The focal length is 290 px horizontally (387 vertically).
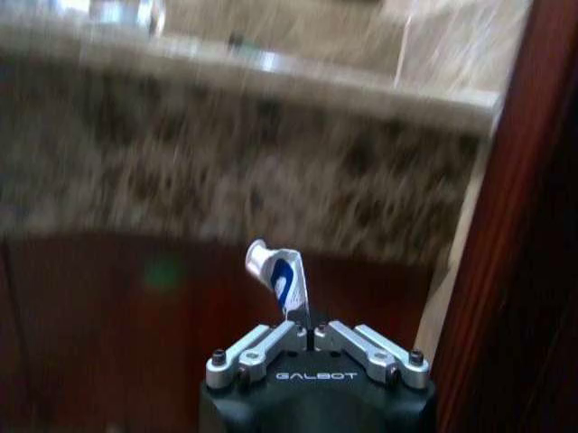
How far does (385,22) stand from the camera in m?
0.732

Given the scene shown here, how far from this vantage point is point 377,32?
0.737 m

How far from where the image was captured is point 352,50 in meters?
0.743

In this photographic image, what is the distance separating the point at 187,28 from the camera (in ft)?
2.273
